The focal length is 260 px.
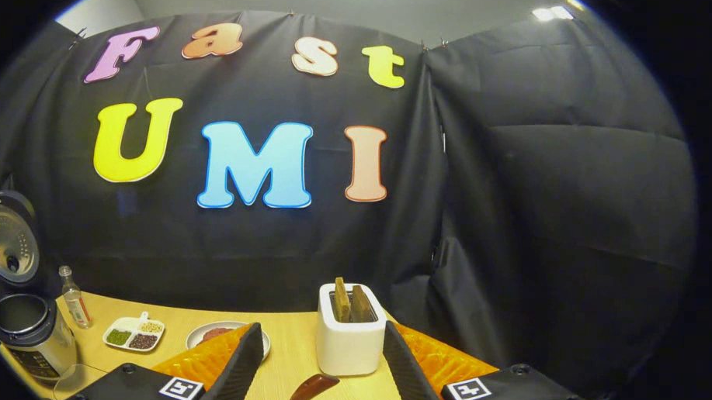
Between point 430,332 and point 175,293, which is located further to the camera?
point 430,332

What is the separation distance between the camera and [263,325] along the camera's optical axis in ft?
1.794

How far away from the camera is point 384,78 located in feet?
3.082

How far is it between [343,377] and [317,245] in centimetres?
47.8

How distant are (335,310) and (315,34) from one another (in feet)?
3.757

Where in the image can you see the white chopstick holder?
(351, 342)

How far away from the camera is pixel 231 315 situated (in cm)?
57.5

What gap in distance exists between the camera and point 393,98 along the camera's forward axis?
0.941 metres

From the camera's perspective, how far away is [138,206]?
1.821 ft

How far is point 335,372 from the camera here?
376mm

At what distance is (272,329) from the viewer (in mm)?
537

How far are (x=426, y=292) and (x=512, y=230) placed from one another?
16.75 inches

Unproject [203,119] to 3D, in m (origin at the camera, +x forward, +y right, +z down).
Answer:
(0.651, -0.470, -0.307)

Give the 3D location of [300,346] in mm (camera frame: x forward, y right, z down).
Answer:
(481, -120, 388)

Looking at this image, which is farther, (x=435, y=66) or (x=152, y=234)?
(x=435, y=66)

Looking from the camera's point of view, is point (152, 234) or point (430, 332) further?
point (430, 332)

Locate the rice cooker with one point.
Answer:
(30, 334)

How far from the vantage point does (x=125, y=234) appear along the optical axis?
529 millimetres

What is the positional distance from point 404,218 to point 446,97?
638 mm
